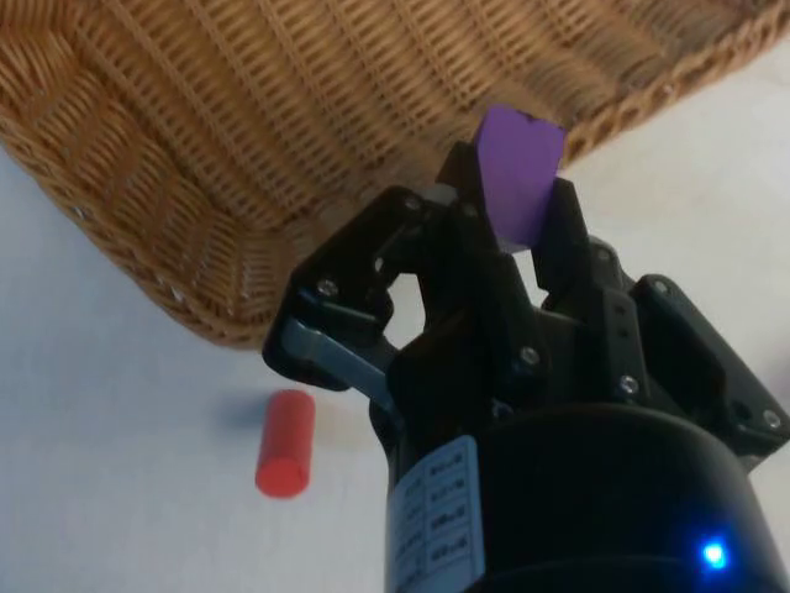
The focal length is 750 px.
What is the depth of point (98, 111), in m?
0.327
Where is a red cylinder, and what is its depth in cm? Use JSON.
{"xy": [286, 444], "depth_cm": 40.4}
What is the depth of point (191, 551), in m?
0.509
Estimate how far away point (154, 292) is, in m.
0.329
